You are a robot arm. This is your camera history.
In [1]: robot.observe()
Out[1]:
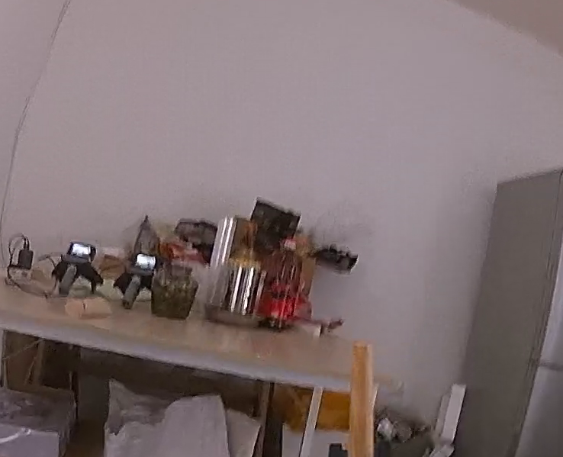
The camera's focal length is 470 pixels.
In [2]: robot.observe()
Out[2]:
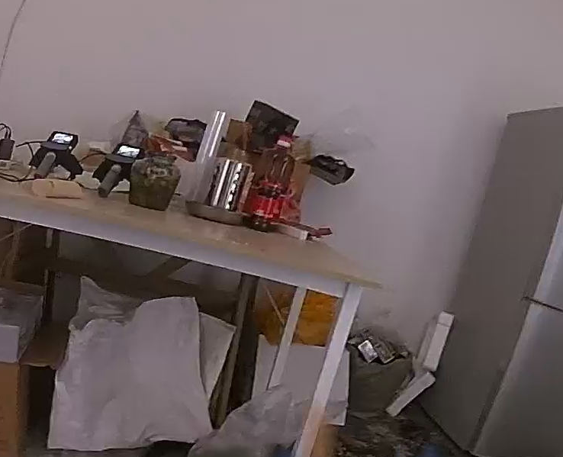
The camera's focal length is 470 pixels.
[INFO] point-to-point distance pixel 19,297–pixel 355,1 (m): 1.83
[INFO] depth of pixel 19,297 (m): 1.14
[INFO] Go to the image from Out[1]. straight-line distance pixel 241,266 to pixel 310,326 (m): 0.29
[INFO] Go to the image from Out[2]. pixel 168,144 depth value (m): 1.64
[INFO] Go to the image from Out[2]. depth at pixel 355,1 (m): 2.02
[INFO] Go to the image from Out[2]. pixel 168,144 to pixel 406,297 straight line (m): 1.25
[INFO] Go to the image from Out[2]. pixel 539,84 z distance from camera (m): 2.15
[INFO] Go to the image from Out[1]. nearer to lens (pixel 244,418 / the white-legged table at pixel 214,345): white-legged table at pixel 214,345
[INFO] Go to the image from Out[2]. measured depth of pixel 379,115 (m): 2.06
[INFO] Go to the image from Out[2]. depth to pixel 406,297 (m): 2.11
